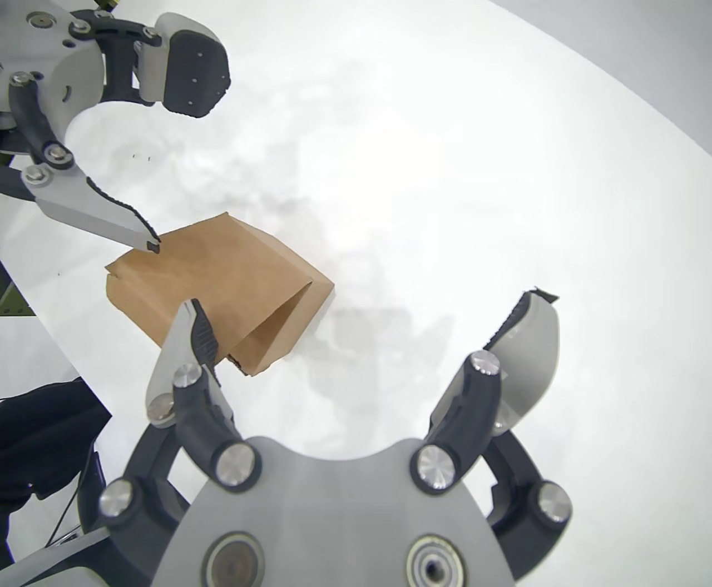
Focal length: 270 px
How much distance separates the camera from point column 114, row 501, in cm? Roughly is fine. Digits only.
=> 6
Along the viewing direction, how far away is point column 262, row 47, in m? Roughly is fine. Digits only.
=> 0.27
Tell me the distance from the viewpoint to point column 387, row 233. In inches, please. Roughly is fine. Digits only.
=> 10
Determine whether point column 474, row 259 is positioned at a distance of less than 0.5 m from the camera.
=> Yes
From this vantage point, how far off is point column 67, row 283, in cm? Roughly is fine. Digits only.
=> 32
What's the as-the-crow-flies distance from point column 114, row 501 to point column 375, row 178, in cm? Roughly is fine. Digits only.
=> 26
